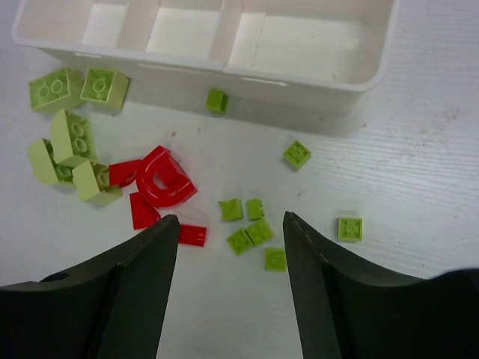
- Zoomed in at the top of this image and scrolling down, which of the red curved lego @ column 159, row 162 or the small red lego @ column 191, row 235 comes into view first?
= the red curved lego
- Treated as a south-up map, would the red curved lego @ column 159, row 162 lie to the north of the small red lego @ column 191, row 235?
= no
